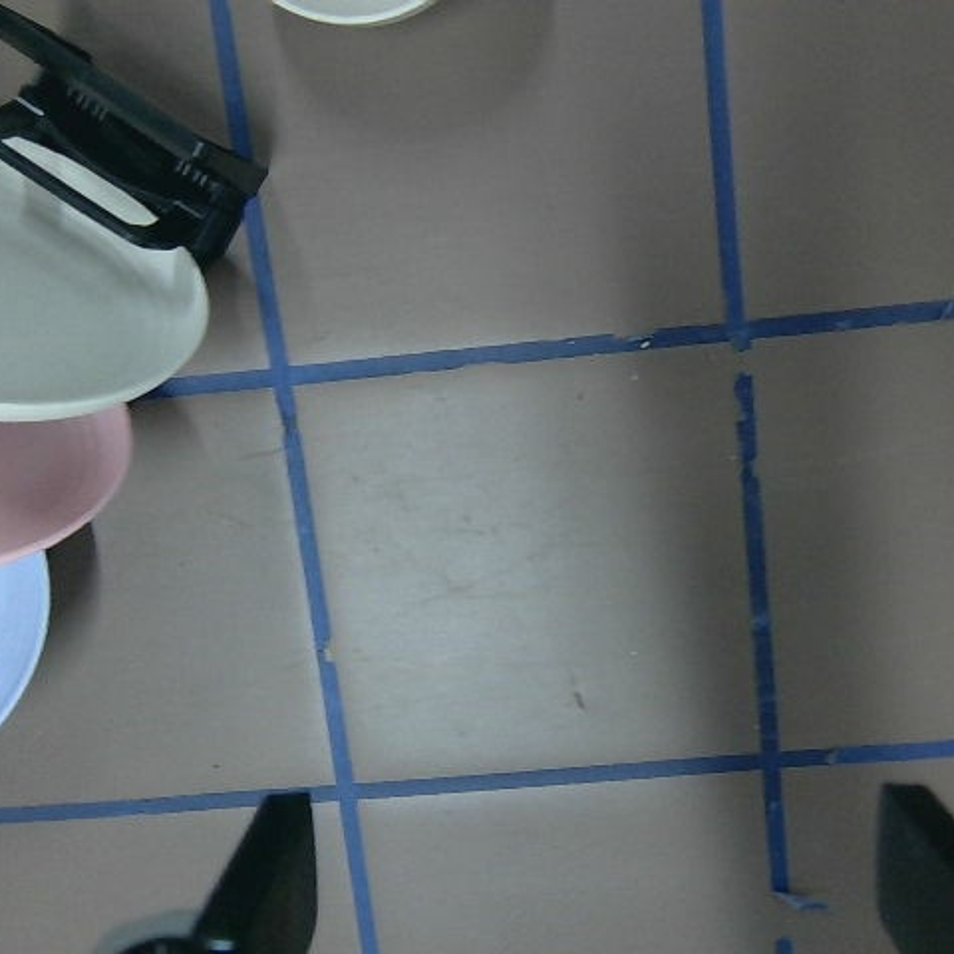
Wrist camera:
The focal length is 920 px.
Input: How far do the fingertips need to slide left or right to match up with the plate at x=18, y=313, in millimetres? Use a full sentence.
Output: The side-to-side move that centers the gripper on the plate at x=18, y=313 is 230 millimetres left.
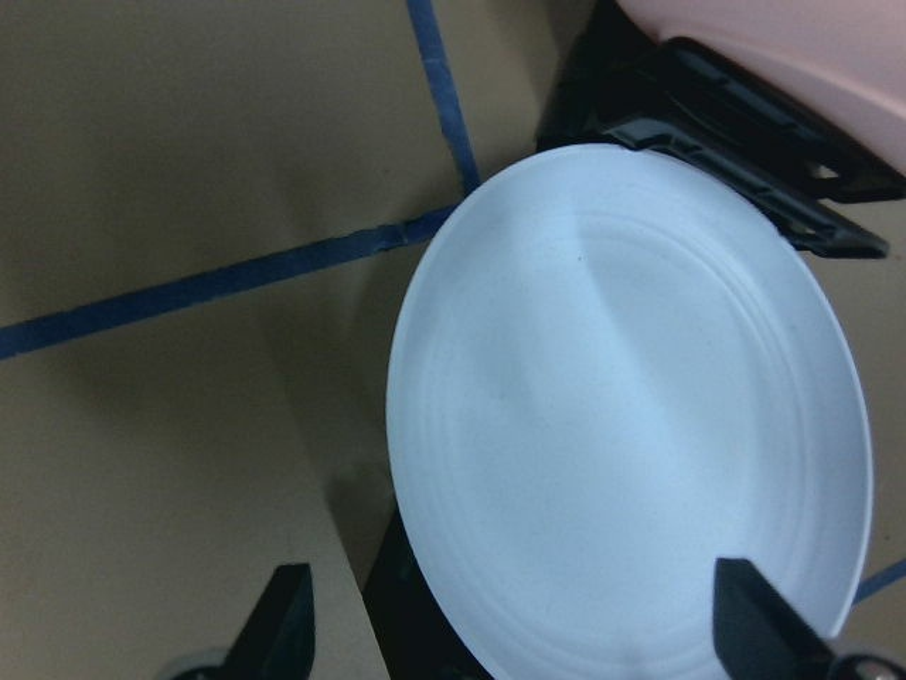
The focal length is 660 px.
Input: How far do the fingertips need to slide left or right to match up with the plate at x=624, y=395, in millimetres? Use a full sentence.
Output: The side-to-side move that centers the gripper on the plate at x=624, y=395 is 51 millimetres right.
